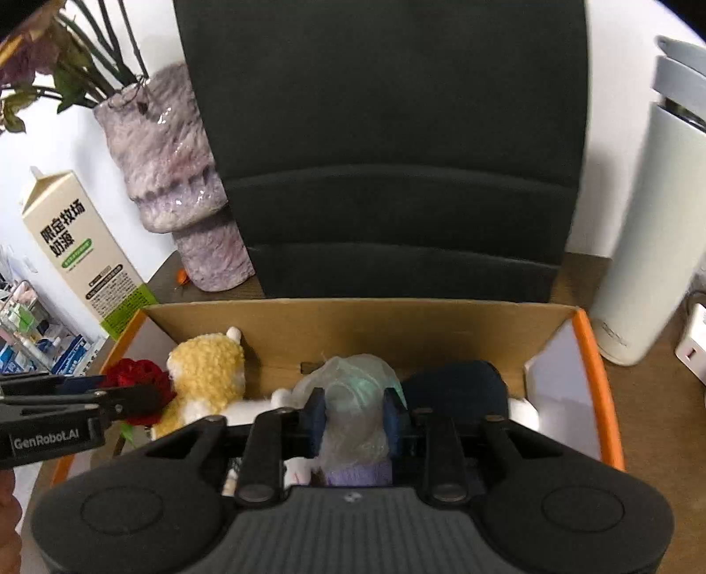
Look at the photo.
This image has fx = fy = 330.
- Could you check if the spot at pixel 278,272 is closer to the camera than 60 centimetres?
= yes
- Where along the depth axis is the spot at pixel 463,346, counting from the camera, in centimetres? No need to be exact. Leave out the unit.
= 20
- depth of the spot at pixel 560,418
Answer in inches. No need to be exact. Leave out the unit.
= 6
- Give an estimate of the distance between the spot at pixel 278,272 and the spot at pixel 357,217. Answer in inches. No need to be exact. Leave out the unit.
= 4
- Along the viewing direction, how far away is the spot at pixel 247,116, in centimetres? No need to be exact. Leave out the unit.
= 18
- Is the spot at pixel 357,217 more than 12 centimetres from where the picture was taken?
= yes
